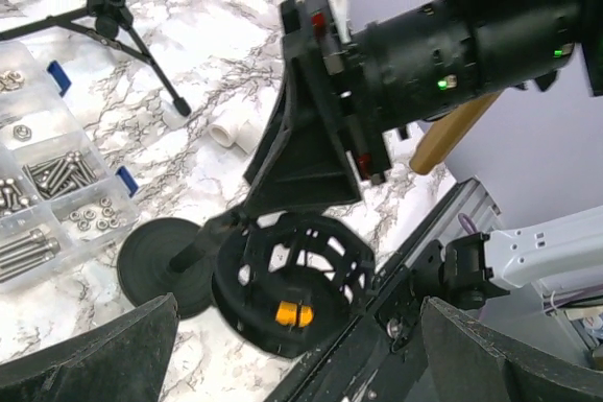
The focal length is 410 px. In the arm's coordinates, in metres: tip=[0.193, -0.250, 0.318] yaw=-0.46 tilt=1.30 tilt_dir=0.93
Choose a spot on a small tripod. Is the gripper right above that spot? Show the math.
Small tripod: at (112, 23)
Going straight down, the gripper lands at: (138, 374)
Offset right in the image ≈ -0.088 m
Offset up in the image ≈ 0.330 m
Image right, in the arm's axes = (cos(yaw), sin(yaw)) = (cos(-0.46), sin(-0.46)) = (0.896, -0.444)
Image up, in the arm's axes = (-sin(yaw), cos(yaw)) = (0.444, 0.896)
Move = offset right * image right + offset up * image up = -0.088 * (0.896, -0.444) + 0.330 * (0.444, 0.896) = (0.068, 0.335) m
Target = tip + move = (0.193, -0.250) + (0.068, 0.335) = (0.261, 0.085) m
Length of the move = sqrt(0.068^2 + 0.335^2) = 0.342 m
Lined up (within 0.02 m)? 0.342 >= 0.02, so no
